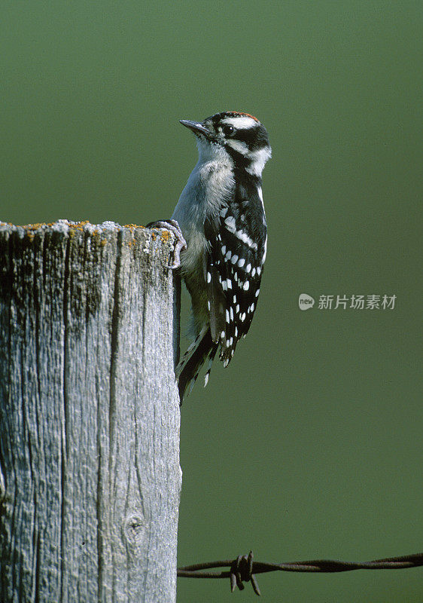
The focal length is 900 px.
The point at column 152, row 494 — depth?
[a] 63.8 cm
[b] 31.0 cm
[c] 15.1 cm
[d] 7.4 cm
b
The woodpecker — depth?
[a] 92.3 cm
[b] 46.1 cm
b
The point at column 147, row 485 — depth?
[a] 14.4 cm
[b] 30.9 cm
b
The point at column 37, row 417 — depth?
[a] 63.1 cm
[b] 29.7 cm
b
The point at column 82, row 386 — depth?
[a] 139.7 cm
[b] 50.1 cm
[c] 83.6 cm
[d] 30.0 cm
d
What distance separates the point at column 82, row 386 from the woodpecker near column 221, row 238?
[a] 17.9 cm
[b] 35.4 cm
a
